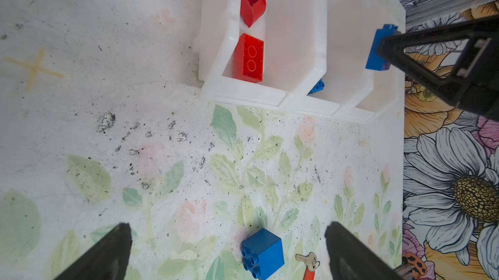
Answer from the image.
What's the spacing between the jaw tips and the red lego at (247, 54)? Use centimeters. ~18.9 centimeters
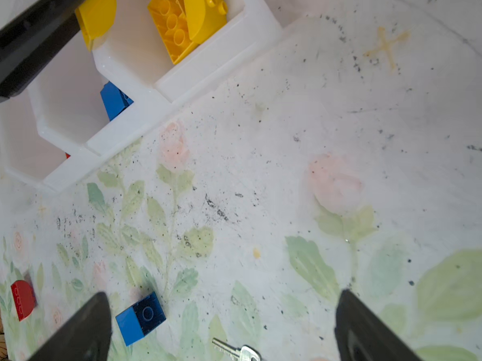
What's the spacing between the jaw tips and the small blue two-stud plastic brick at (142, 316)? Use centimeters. ~24.2 centimeters
